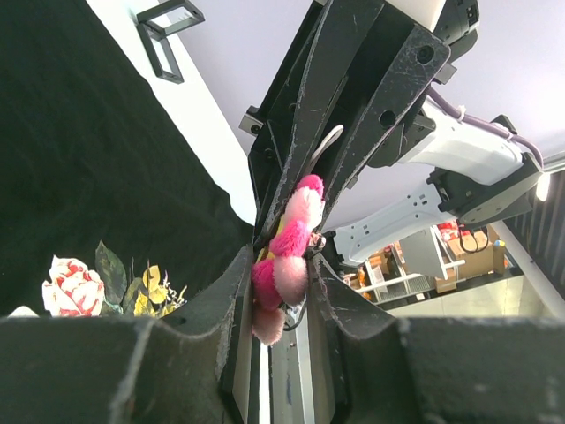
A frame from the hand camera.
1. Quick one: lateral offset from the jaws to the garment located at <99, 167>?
About 15.4 centimeters left.
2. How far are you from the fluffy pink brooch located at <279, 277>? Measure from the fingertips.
The fluffy pink brooch located at <279, 277> is 3.4 centimeters away.
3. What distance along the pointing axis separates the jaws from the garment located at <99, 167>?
13.2 centimeters in the pointing direction.
